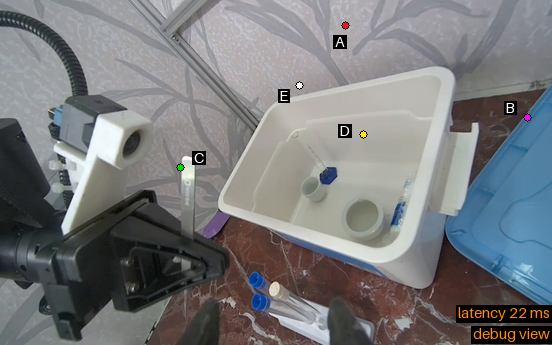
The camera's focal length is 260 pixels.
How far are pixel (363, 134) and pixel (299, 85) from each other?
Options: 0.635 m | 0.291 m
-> 0.291 m
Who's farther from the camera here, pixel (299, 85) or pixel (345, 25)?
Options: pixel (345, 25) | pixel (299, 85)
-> pixel (299, 85)
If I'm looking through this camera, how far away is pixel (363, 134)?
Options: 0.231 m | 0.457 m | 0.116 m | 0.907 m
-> 0.457 m
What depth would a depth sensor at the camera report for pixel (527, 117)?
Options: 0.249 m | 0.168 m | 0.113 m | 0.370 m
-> 0.370 m
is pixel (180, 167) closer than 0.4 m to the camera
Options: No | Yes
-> No
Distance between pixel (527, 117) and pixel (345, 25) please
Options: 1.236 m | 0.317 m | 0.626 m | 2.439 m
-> 0.317 m
